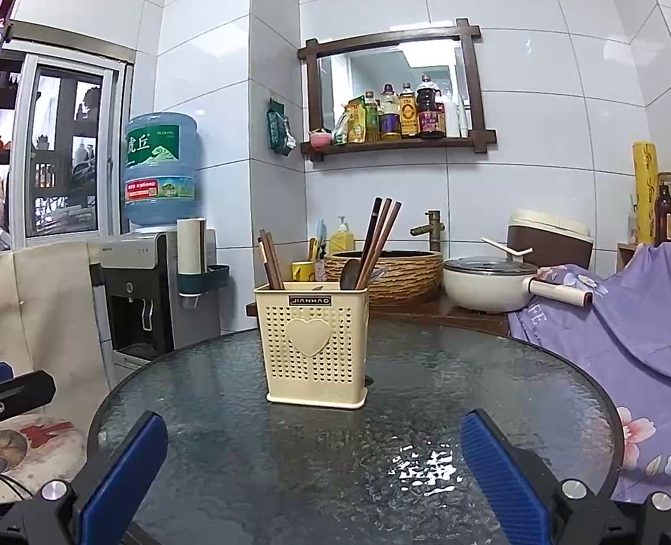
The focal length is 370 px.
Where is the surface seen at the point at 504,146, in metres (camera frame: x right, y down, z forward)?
(0.640, -0.488, 1.228)

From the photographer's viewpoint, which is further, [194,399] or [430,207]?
[430,207]

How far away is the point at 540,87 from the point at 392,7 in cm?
70.5

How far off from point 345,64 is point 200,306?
1160 millimetres

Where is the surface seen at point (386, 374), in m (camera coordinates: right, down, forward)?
(0.084, 0.162, 0.567)

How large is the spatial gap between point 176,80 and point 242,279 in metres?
0.883

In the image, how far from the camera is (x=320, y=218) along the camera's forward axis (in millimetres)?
1527

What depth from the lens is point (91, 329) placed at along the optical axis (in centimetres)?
107.5

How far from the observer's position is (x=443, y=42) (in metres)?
1.245

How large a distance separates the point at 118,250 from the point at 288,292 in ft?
2.930

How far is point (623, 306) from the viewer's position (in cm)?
70.7

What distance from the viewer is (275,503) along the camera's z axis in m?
0.270

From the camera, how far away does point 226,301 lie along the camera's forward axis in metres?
1.266

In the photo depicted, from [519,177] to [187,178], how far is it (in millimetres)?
1184

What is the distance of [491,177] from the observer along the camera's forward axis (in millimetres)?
1264

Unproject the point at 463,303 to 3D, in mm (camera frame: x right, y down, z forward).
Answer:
(353, 80, 961)

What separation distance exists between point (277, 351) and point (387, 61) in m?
1.355

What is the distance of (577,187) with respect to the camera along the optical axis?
3.731ft

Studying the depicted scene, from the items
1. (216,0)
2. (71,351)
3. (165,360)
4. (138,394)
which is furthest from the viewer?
(216,0)

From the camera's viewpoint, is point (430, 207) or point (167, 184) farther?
point (430, 207)

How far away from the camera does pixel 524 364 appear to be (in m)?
0.569

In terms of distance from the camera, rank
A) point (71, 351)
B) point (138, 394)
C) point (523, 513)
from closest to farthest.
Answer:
point (523, 513)
point (138, 394)
point (71, 351)

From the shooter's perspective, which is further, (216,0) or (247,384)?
(216,0)
